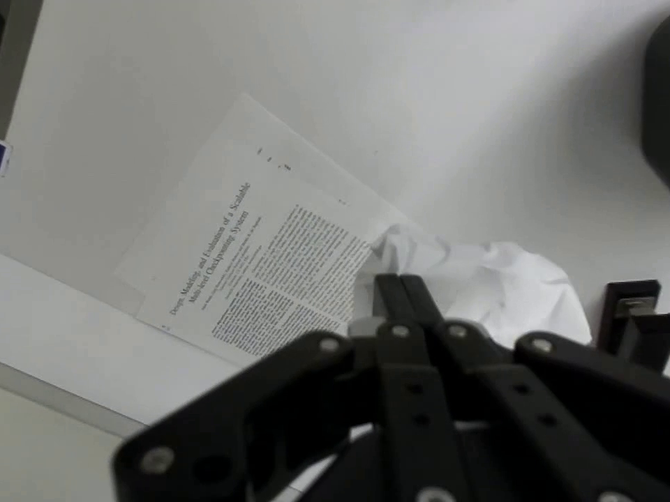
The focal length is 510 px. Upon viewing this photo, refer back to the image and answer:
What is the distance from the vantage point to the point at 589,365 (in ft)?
0.377

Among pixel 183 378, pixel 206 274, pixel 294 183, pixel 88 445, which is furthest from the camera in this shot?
pixel 88 445

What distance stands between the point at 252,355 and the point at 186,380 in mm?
86

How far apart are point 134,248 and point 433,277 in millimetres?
332

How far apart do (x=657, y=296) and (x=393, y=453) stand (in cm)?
43.0

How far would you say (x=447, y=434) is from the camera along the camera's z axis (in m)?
0.086

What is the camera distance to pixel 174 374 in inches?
20.76

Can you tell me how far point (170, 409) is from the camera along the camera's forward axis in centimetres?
56.0

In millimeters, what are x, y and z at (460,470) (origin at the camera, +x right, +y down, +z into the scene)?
(18, 32, 76)

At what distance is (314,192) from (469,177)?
0.379 ft

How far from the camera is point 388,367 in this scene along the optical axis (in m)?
0.106

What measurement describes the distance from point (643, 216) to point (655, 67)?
122 millimetres

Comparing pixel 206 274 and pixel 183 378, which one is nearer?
pixel 206 274

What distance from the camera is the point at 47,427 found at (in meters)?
0.610

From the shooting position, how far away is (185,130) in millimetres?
369

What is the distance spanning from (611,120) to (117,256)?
15.59 inches

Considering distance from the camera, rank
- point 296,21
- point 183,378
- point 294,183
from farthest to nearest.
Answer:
point 183,378, point 294,183, point 296,21

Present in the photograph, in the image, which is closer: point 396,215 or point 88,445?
point 396,215

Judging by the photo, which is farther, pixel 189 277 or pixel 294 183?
pixel 189 277

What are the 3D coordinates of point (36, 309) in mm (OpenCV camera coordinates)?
(-294, 58, 486)

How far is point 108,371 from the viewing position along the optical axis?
53.5 centimetres

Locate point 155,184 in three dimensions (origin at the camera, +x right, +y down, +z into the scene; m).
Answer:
(-0.142, -0.053, 0.397)

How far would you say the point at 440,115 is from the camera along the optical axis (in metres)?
0.357
